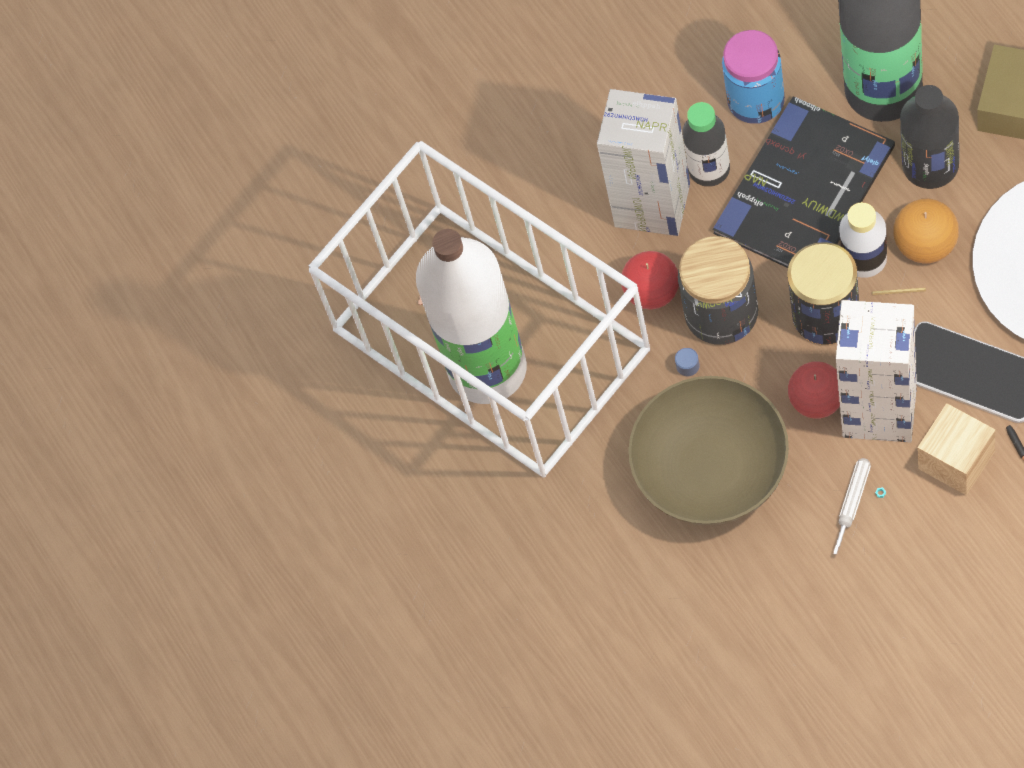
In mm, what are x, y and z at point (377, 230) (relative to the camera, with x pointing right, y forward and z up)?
(-147, 3650, 168)

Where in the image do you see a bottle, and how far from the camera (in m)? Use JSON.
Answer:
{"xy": [929, 138], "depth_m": 3.593}

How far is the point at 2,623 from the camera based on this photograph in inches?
142.48

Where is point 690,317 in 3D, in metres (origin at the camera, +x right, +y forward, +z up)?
(0.194, 3.611, 0.072)

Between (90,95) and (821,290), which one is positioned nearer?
(821,290)

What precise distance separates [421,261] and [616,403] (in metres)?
0.307

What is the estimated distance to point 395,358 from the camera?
362.7 cm

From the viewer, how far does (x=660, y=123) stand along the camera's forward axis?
3.543 m

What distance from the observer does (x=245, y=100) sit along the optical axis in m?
3.850

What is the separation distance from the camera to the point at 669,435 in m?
3.600

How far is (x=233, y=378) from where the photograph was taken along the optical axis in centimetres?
370.5

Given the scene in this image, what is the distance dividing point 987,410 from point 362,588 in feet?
2.289

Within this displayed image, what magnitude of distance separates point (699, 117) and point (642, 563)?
49.1 cm

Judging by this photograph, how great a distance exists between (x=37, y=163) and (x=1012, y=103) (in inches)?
43.97

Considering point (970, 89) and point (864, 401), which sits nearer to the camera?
point (864, 401)

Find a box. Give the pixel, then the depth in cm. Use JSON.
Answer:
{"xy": [876, 370], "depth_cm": 341.2}

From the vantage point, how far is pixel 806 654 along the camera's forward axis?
11.449 feet

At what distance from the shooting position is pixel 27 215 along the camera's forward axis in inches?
150.54
